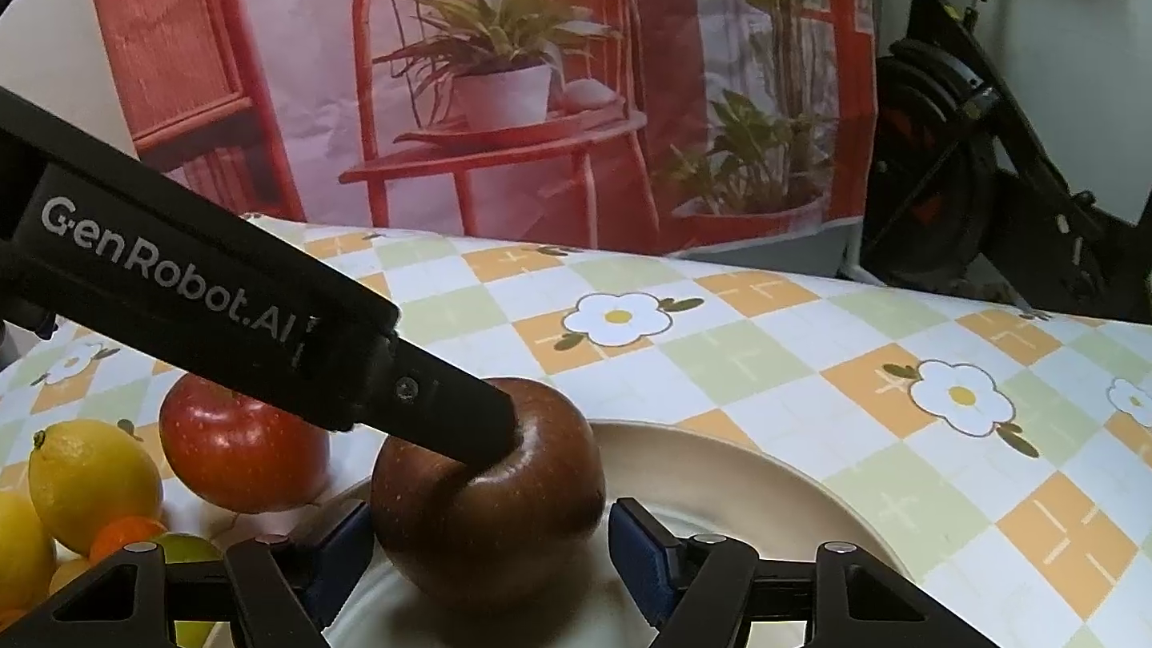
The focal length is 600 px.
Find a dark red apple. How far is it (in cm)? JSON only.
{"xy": [480, 542], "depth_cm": 12.1}
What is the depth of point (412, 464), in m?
0.13
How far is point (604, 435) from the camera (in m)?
0.19
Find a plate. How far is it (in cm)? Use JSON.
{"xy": [699, 484], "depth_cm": 17.8}
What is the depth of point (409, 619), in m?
0.17
